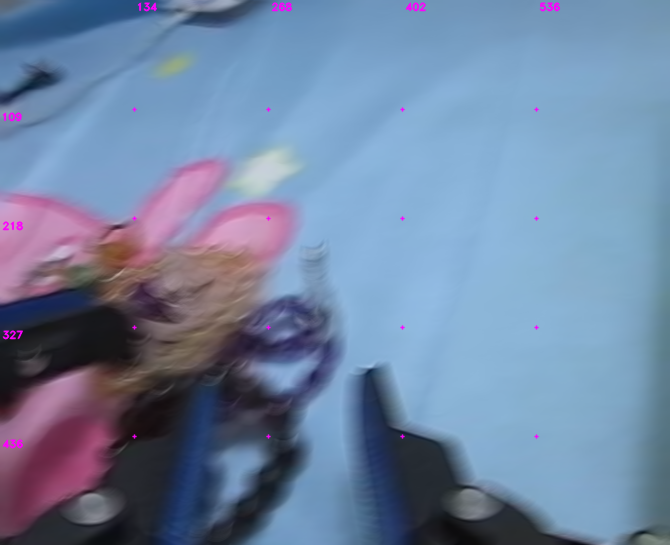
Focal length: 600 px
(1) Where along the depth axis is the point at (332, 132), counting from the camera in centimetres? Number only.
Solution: 23.5
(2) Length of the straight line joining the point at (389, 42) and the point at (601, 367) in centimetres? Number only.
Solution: 18.6
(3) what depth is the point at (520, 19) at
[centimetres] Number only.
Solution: 24.0
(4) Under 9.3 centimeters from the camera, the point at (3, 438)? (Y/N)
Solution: N
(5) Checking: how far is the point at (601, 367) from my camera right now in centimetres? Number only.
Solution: 13.6
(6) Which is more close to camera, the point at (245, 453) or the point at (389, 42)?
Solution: point at (245, 453)
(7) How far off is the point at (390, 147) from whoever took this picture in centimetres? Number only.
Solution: 21.6
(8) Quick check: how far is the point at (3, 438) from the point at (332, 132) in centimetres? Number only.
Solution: 17.5
